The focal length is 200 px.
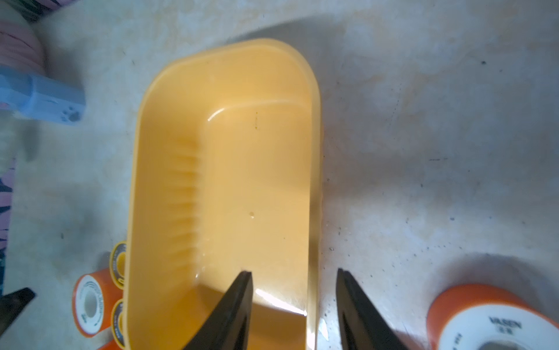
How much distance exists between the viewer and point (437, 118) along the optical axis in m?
0.149

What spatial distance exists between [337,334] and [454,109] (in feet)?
0.625

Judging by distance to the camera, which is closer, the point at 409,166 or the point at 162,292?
the point at 409,166

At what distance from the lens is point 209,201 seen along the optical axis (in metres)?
0.210

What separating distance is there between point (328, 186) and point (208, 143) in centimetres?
13.5

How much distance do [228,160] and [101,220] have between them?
0.244 metres

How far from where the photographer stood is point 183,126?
7.66 inches

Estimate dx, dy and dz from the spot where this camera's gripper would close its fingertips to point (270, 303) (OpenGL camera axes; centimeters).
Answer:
(-1.6, -6.5, -8.8)

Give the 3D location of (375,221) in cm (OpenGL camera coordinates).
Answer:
(7.3, -3.8, -15.9)

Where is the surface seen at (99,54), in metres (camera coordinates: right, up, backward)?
(-0.303, 0.175, -0.315)

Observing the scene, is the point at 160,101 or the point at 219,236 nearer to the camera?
the point at 160,101

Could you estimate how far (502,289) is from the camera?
0.128m

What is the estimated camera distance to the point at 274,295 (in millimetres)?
182

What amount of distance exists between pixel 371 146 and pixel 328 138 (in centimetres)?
3.7

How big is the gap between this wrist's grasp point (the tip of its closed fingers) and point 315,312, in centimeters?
3.2

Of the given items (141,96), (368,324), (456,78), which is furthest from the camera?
(141,96)

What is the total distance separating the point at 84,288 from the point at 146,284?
16.0 cm

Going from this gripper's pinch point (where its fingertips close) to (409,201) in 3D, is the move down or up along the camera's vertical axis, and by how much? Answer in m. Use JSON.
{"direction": "up", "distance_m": 0.029}

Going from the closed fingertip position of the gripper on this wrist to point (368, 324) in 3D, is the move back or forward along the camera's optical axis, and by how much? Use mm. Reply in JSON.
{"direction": "back", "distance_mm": 31}

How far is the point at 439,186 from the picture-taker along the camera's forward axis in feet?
0.479

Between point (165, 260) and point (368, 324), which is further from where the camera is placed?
point (165, 260)

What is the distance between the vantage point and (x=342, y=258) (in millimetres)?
167

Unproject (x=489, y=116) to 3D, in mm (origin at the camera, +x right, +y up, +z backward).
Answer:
(144, 36, -138)

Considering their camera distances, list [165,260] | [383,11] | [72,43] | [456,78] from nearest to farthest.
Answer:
[456,78] → [383,11] → [165,260] → [72,43]

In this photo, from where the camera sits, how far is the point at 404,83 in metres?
0.158

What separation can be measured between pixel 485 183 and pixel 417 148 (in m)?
0.047

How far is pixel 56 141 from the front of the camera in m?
0.347
